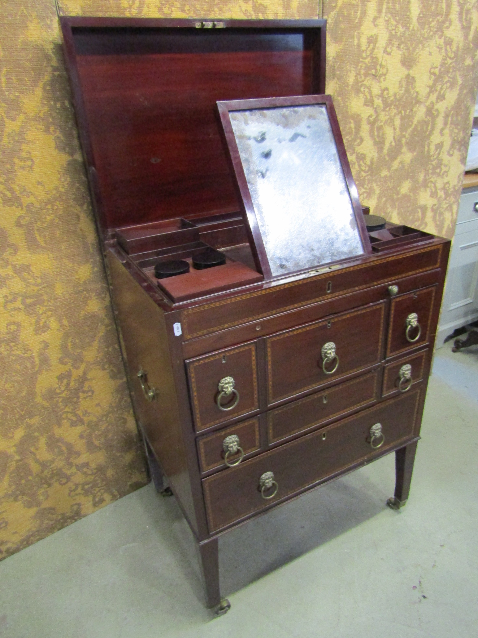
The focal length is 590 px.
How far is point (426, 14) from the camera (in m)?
1.80
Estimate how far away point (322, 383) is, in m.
1.43
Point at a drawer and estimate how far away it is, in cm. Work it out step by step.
Pixel: (308, 460)
Edges: (206, 508), (417, 408)
Span in pixels = √((417 − 206)² + (508 − 408)²) = 233 px
Physical span ≈ 59.5 cm
Distance from the camera = focal length × physical span / span in pixels = 590 × 59.5 / 233 = 150.7 cm
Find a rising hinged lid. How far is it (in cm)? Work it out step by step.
Pixel: (175, 105)
Edges: (87, 164), (324, 21)
Span in pixels = √((324 − 87)² + (164 − 21)²) = 277 px
Physical span ≈ 69.6 cm
Distance from the camera = focal length × physical span / span in pixels = 590 × 69.6 / 277 = 148.2 cm
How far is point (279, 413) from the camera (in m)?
1.40
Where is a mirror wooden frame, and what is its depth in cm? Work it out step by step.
Pixel: (245, 188)
Edges: (259, 100), (314, 272)
Span in pixels = √((314 − 259)² + (272 − 100)²) = 181 px
Physical span ≈ 39.6 cm
Distance from the camera = focal length × physical span / span in pixels = 590 × 39.6 / 181 = 129.1 cm
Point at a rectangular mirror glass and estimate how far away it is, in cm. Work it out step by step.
Pixel: (296, 185)
Edges: (270, 108), (322, 263)
Span in pixels = √((322 − 270)² + (263 − 108)²) = 163 px
Physical span ≈ 37.5 cm
Distance from the camera = focal length × physical span / span in pixels = 590 × 37.5 / 163 = 135.7 cm
